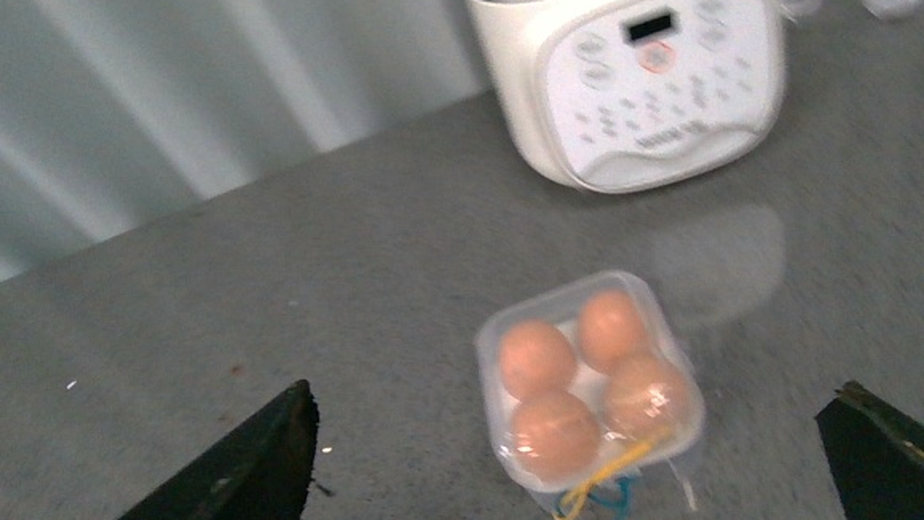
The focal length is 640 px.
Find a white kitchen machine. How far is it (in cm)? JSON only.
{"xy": [626, 15], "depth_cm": 37.1}
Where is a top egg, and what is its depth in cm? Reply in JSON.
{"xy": [612, 326], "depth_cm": 32.5}
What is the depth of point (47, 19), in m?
0.574
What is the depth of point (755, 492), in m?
0.302
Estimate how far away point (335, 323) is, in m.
0.492
